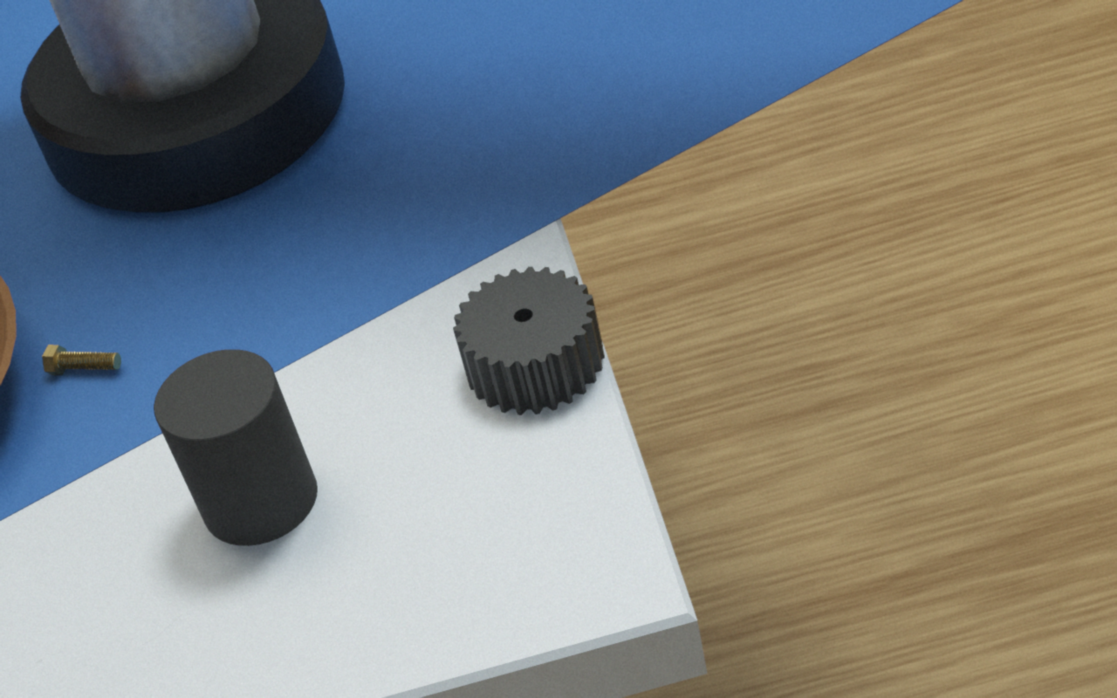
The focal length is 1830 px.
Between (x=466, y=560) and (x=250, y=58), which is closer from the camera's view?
(x=466, y=560)

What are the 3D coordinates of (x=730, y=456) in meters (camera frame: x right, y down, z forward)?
(0.133, 0.083, 1.417)

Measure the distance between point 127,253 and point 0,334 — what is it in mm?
69

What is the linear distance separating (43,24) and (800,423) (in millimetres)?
787

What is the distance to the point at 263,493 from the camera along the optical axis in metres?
0.54

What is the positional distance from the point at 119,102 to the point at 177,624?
0.731ft

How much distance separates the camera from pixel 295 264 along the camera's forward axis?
0.65m

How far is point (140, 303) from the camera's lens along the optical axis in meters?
0.64

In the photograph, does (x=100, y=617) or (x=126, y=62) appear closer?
(x=100, y=617)

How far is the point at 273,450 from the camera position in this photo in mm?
535

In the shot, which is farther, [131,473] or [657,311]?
[657,311]

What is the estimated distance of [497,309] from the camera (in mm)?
579

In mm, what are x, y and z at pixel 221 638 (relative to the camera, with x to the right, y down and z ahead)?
(-98, 84, 532)

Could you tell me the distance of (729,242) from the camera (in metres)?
1.59

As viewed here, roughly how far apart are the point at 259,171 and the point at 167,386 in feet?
0.50

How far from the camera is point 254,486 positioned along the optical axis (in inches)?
21.17

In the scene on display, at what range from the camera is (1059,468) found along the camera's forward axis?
1355mm
